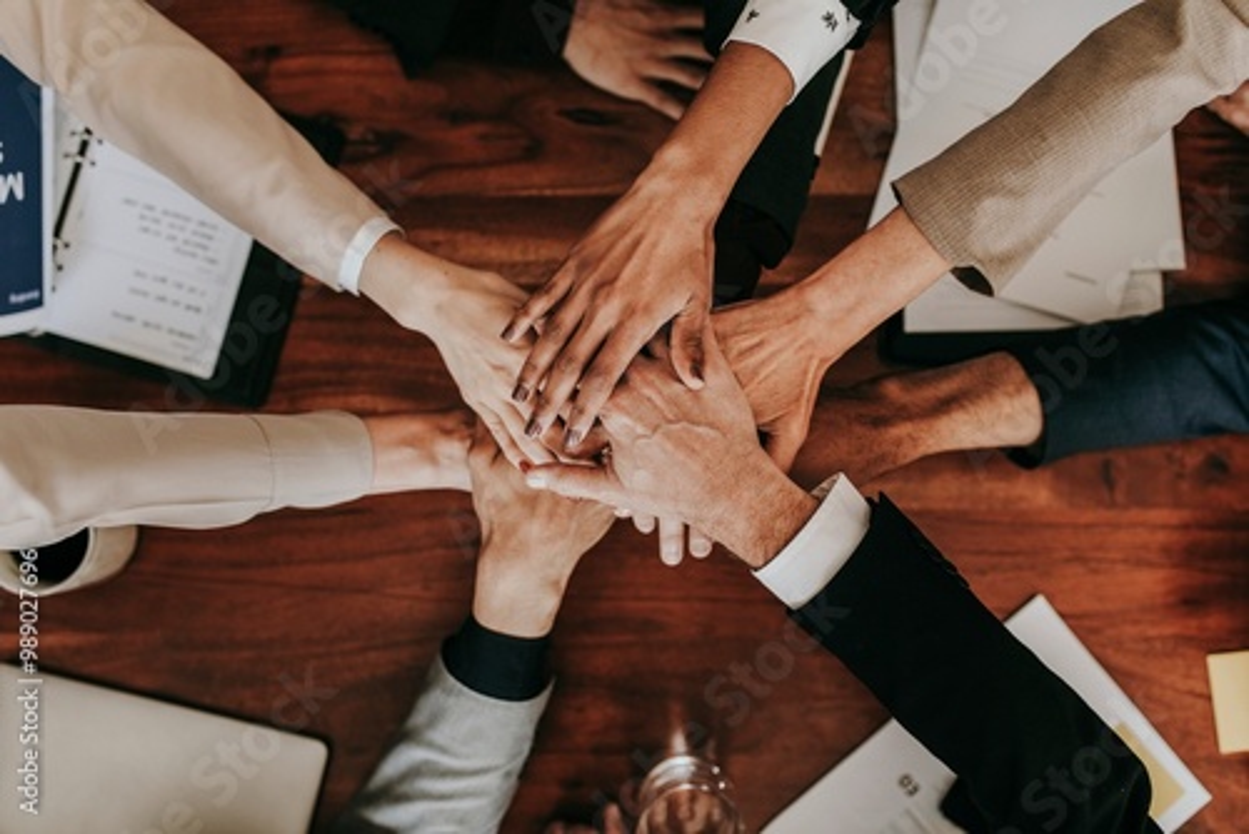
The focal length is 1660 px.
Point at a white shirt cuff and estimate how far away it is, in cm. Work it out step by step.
Pixel: (820, 545)
Opposite edges: (780, 600), (858, 490)
Size in the image = √((858 − 780)² + (600 − 490)²) = 135 px
True size ≈ 8.9 cm
Distance = focal length × true size / size in the image = 1660 × 8.9 / 135 = 109.4 cm
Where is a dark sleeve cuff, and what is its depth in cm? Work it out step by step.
Pixel: (498, 662)
Opposite edges: (443, 645), (548, 677)
Size in the image = √((548 − 443)² + (677 − 645)²) = 110 px
True size ≈ 7.6 cm
Distance = focal length × true size / size in the image = 1660 × 7.6 / 110 = 114.7 cm
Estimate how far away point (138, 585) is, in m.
1.221
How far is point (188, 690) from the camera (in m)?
1.210
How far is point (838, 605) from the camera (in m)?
1.089
